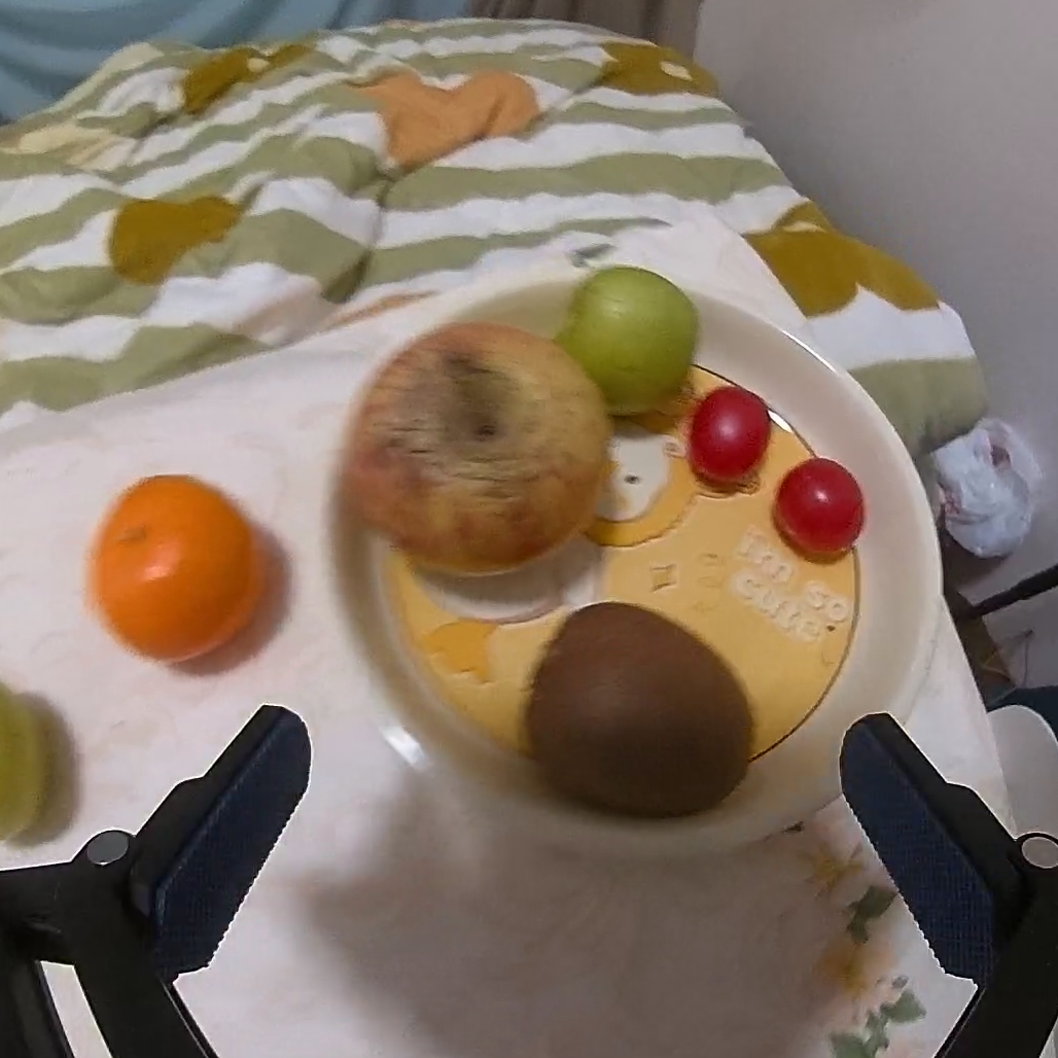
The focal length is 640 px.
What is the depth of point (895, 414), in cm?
43.0
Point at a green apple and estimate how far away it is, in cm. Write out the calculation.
Pixel: (635, 337)
Opposite edges: (590, 276), (680, 396)
Span in pixels = sqrt((680 - 590)^2 + (396 - 276)^2) = 150 px
True span ≈ 5.0 cm
Distance = focal length * true span / span in pixels = 640 * 5.0 / 150 = 21.3 cm
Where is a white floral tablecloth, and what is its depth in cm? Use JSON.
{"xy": [540, 983], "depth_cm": 14.9}
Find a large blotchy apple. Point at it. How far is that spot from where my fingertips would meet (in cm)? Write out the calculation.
Where the fingertips would meet: pixel (576, 699), depth ≈ 13.1 cm
Large blotchy apple: pixel (479, 448), depth ≈ 15.2 cm
Ahead = object depth - fingertip depth = 15.2 - 13.1 = 2.1 cm
Right of the fingertips ≈ -2.4 cm
Down from the fingertips ≈ -5.6 cm
Distance = sqrt(ahead^2 + right^2 + down^2) = sqrt(2.1^2 + (-2.4)^2 + (-5.6)^2) = 6.4 cm
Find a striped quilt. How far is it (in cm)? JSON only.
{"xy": [253, 172], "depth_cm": 55.5}
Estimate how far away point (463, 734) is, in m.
0.17
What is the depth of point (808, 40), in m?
0.70
